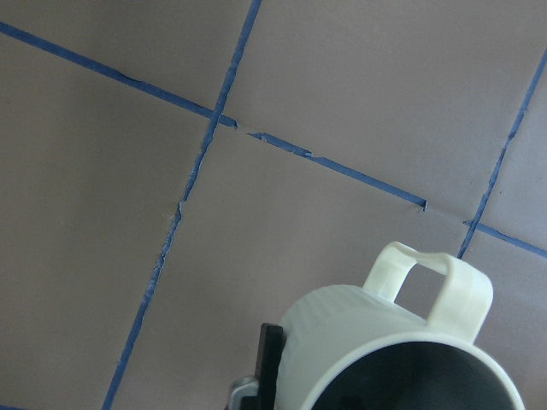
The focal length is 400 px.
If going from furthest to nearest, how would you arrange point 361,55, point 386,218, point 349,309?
point 386,218 → point 361,55 → point 349,309

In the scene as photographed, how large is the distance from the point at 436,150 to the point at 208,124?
0.304 m

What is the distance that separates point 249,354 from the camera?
1.677 feet

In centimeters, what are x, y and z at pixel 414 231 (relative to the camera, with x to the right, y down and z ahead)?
(19.3, 3.4, 54.6)

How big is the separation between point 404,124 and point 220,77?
242mm

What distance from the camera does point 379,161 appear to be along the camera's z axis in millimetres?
514

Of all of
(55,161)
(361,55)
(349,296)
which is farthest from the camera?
(361,55)

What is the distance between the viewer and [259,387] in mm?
193

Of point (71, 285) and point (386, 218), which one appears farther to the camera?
point (386, 218)

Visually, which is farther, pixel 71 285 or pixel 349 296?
pixel 71 285

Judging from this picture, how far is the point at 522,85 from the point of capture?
0.551 metres

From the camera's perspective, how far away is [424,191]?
1.768 feet

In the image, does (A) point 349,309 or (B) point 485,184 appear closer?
(A) point 349,309

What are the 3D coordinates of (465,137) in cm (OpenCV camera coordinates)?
(26.1, -9.5, 54.1)

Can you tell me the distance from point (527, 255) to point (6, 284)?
69.7cm

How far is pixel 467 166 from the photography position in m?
0.550

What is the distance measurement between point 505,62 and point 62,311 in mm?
640

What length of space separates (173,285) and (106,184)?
0.456 feet

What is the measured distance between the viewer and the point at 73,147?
41.8 cm

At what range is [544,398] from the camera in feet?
2.187

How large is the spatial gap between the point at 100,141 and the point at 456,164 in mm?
452

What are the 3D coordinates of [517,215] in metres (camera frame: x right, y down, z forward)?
(0.360, 0.012, 0.587)

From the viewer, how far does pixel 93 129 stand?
0.420m
